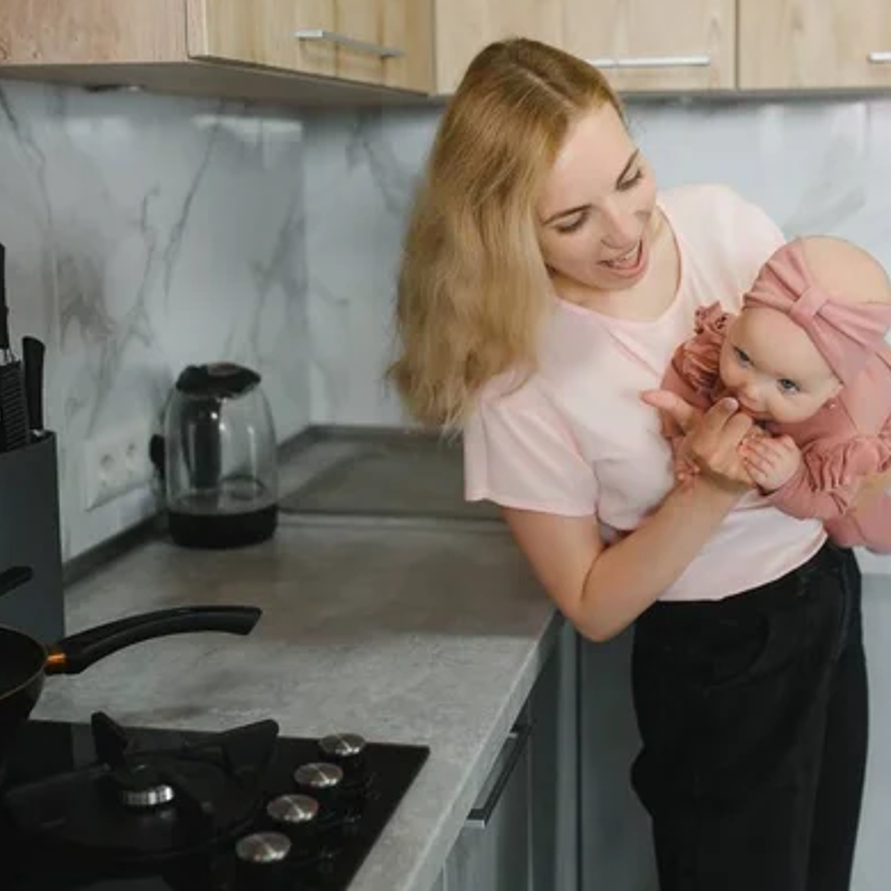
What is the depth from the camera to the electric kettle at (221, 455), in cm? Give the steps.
Edges: (215, 361), (215, 549)
Physical size across the line of sight ≈ 24.1 cm
Apparent size = 549 − 361 = 188 px
Focal length ≈ 1520 px
Distance = focal length × physical size ÷ apparent size = 1520 × 24.1 ÷ 188 = 194.9 cm
